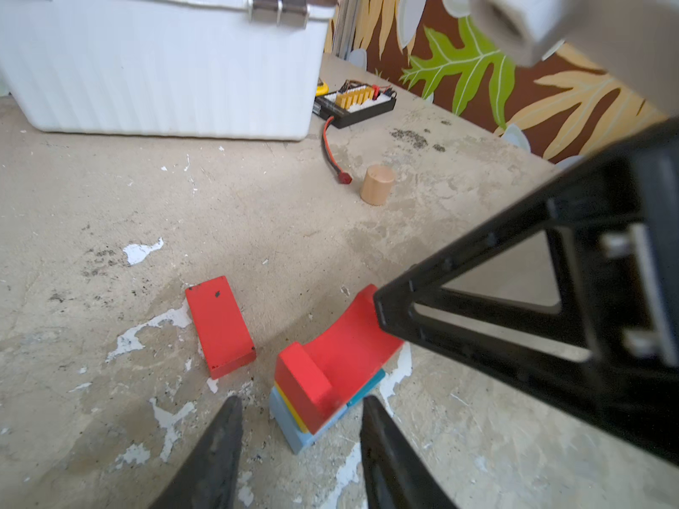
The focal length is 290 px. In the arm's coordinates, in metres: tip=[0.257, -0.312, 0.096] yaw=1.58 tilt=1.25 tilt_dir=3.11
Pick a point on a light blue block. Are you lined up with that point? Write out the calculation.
Light blue block: at (295, 434)
Spot straight below the gripper: (280, 470)
Gap right in the picture ≈ 0.005 m
Gap up in the picture ≈ 0.010 m
Picture right, in the arm's axes = (cos(yaw), sin(yaw)) = (cos(1.58), sin(1.58)) = (-0.009, 1.000)
Picture up, in the arm's axes = (-sin(yaw), cos(yaw)) = (-1.000, -0.009)
Move = gap right × picture right + gap up × picture up = 0.005 × (-0.009, 1.000) + 0.010 × (-1.000, -0.009) = (-0.010, 0.005) m
Goal = tip + move = (0.257, -0.312) + (-0.010, 0.005) = (0.247, -0.307) m
Length of the move = √((-0.010)² + 0.005²) = 0.011 m
Lined up (within 0.02 m)? 0.011 < 0.02, so yes
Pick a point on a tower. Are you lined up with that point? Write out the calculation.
Tower: at (319, 387)
Spot straight below the gripper: (280, 470)
Gap right in the picture ≈ 0.009 m
Gap up in the picture ≈ 0.013 m
Picture right, in the arm's axes = (cos(yaw), sin(yaw)) = (cos(1.58), sin(1.58)) = (-0.009, 1.000)
Picture up, in the arm's axes = (-sin(yaw), cos(yaw)) = (-1.000, -0.009)
Move = gap right × picture right + gap up × picture up = 0.009 × (-0.009, 1.000) + 0.013 × (-1.000, -0.009) = (-0.013, 0.009) m
Goal = tip + move = (0.257, -0.312) + (-0.013, 0.009) = (0.244, -0.303) m
Length of the move = √((-0.013)² + 0.009²) = 0.016 m
Lined up (within 0.02 m)? 0.016 < 0.02, so yes
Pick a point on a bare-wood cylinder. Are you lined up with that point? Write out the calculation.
Bare-wood cylinder: at (378, 185)
Spot straight below the gripper: (280, 470)
Gap right in the picture ≈ 0.088 m
Gap up in the picture ≈ 0.219 m
Picture right, in the arm's axes = (cos(yaw), sin(yaw)) = (cos(1.58), sin(1.58)) = (-0.009, 1.000)
Picture up, in the arm's axes = (-sin(yaw), cos(yaw)) = (-1.000, -0.009)
Move = gap right × picture right + gap up × picture up = 0.088 × (-0.009, 1.000) + 0.219 × (-1.000, -0.009) = (-0.220, 0.086) m
Goal = tip + move = (0.257, -0.312) + (-0.220, 0.086) = (0.037, -0.226) m
Length of the move = √((-0.220)² + 0.086²) = 0.236 m
Lined up (within 0.02 m)? 0.236 ≥ 0.02, so no
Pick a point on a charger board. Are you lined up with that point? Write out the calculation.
Charger board: at (354, 99)
Spot straight below the gripper: (280, 470)
Gap right in the picture ≈ 0.094 m
Gap up in the picture ≈ 0.435 m
Picture right, in the arm's axes = (cos(yaw), sin(yaw)) = (cos(1.58), sin(1.58)) = (-0.009, 1.000)
Picture up, in the arm's axes = (-sin(yaw), cos(yaw)) = (-1.000, -0.009)
Move = gap right × picture right + gap up × picture up = 0.094 × (-0.009, 1.000) + 0.435 × (-1.000, -0.009) = (-0.436, 0.090) m
Goal = tip + move = (0.257, -0.312) + (-0.436, 0.090) = (-0.179, -0.222) m
Length of the move = √((-0.436)² + 0.090²) = 0.445 m
Lined up (within 0.02 m)? 0.445 ≥ 0.02, so no
